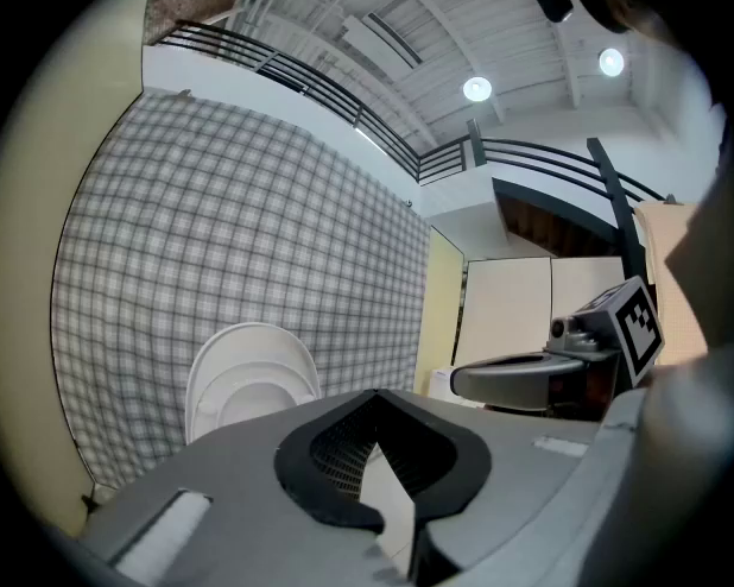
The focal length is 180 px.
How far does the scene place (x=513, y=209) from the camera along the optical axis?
1.936 meters

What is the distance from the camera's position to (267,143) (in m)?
0.552

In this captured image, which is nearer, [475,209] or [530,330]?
[530,330]

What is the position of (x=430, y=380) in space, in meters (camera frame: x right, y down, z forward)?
(0.475, 0.653, 1.220)

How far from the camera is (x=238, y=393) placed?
0.375m

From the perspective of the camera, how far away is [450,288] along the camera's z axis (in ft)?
5.295

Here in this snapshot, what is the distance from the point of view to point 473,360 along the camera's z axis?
160.9 cm

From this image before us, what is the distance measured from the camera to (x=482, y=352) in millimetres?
1565

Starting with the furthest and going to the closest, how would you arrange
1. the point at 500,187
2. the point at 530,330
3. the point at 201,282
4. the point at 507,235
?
1. the point at 507,235
2. the point at 500,187
3. the point at 530,330
4. the point at 201,282

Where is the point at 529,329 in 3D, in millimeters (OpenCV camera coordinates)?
(1497, 331, 1309)

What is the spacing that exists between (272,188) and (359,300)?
0.622 metres

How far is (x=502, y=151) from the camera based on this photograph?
165.3cm

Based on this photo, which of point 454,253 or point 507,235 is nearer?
point 454,253

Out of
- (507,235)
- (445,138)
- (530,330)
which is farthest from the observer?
(445,138)

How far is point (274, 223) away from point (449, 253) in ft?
4.875

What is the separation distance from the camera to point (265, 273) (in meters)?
0.593

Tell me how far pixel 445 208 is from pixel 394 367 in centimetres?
211.0

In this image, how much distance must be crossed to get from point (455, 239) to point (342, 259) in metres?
2.585

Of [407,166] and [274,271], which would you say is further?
[407,166]

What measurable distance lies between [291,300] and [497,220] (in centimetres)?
265.7

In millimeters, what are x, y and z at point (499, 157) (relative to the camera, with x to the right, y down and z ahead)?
(1724, -1782, 1694)

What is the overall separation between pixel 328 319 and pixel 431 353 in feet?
3.417

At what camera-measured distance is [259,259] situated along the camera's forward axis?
22.75 inches
